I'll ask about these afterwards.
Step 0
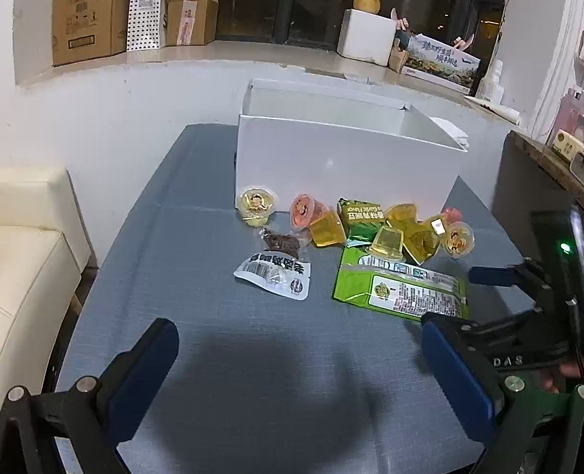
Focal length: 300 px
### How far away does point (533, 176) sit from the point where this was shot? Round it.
Approx. 30 inches.

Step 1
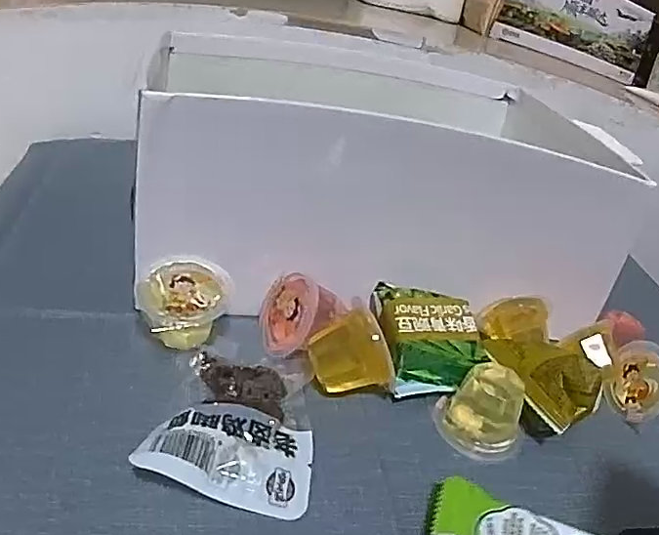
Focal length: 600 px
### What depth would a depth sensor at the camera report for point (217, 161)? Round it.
Approx. 11 inches.

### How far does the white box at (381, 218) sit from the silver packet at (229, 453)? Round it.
Approx. 6 inches.

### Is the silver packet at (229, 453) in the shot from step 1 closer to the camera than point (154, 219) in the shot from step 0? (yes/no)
Yes.

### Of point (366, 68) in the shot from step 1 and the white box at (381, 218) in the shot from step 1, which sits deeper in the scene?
Point (366, 68) in the shot from step 1.

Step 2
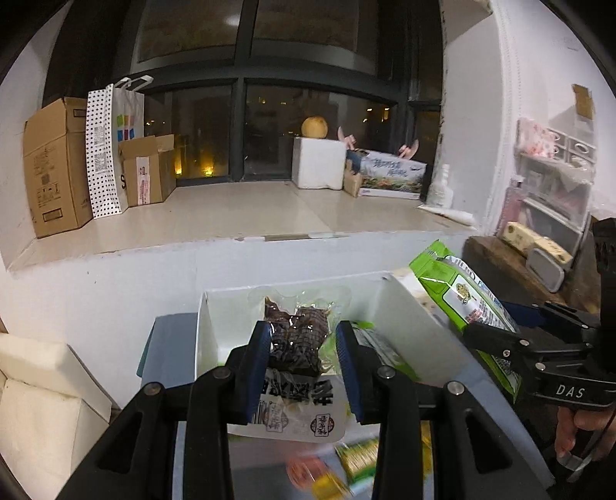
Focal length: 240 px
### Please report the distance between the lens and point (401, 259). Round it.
Approx. 22 inches.

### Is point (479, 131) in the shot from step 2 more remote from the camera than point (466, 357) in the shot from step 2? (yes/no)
Yes.

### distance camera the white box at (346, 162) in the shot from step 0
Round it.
Approx. 13 inches.

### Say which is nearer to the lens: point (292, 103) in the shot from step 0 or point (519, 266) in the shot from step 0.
Point (519, 266) in the shot from step 0.

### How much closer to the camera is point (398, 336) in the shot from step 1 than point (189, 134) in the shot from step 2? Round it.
17 inches.

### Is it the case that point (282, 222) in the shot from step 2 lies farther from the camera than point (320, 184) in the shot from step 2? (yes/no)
No.

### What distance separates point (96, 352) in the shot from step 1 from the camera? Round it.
Approx. 11 inches.

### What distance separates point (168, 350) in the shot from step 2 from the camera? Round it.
Approx. 13 inches.

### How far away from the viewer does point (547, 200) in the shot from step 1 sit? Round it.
Approx. 12 inches.

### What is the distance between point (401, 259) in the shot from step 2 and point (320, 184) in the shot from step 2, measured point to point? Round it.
Approx. 16 inches.

